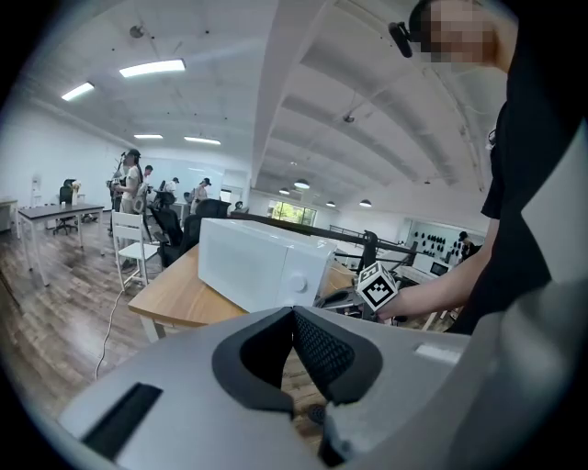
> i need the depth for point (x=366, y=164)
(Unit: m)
4.26 m
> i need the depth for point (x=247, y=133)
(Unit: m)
3.82 m
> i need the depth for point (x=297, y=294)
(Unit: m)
0.33 m
